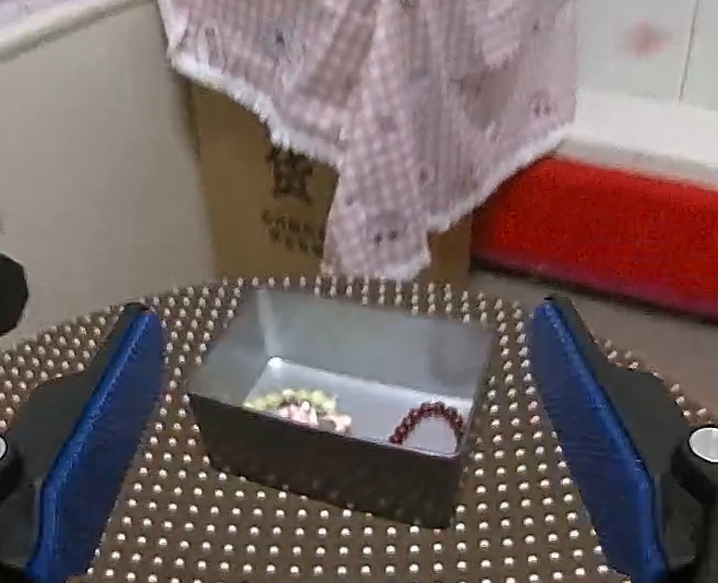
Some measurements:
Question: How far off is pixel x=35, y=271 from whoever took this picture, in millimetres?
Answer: 1024 mm.

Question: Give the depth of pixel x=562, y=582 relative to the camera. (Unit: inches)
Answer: 12.4 in from the camera.

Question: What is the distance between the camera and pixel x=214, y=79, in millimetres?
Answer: Its depth is about 1072 mm.

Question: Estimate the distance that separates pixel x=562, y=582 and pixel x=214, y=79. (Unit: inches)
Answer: 38.3 in or so.

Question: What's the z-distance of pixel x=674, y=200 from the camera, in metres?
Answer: Depth: 1.252 m.

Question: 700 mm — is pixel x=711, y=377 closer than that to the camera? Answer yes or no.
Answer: no

